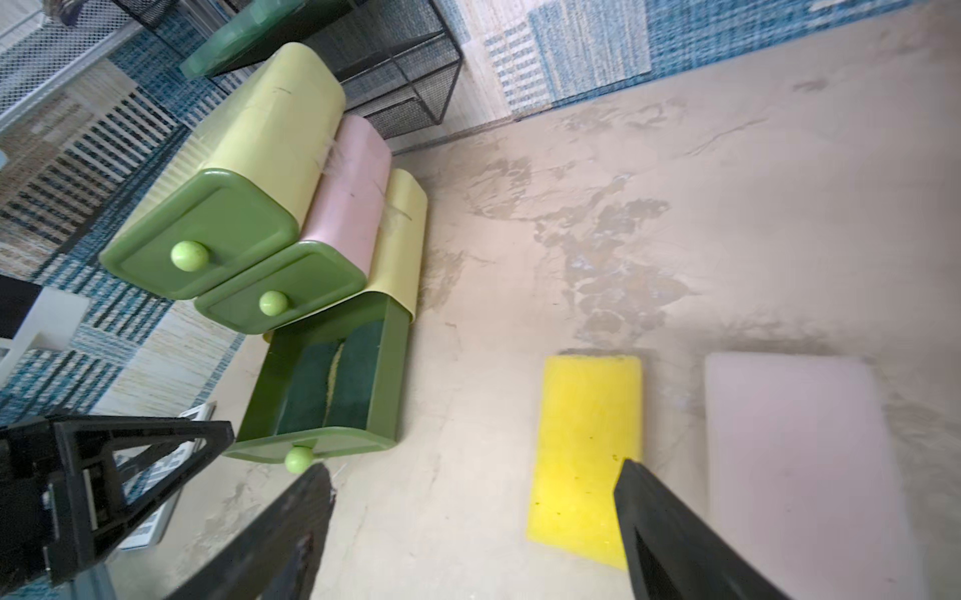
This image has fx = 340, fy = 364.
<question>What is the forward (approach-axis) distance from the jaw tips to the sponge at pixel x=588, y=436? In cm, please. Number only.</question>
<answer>10.0</answer>
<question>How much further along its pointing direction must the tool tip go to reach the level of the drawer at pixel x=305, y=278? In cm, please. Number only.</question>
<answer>22.8</answer>
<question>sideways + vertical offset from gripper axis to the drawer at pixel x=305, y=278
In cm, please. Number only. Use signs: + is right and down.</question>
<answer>-16.2, 3.9</answer>
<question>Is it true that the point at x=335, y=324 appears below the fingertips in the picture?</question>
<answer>no</answer>
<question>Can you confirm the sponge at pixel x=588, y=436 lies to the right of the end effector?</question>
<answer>yes</answer>
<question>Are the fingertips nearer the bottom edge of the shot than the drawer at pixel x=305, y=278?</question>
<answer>yes</answer>
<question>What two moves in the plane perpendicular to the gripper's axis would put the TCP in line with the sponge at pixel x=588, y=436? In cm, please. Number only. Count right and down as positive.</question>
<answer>7.5, 8.9</answer>
